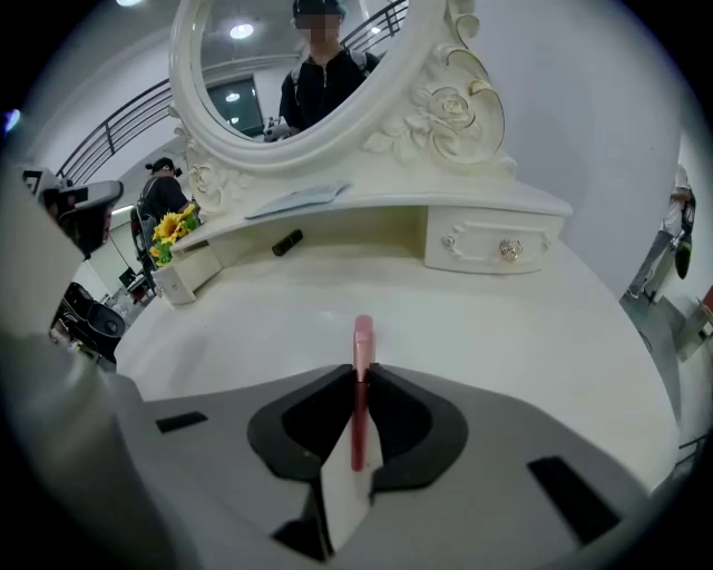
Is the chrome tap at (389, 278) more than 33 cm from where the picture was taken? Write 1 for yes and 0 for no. This image doesn't seem to have a chrome tap in it.
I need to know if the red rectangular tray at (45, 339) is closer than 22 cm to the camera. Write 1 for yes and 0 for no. There isn't a red rectangular tray in this view.
From this vantage point, how far off is pixel (324, 216)? 31.2 cm
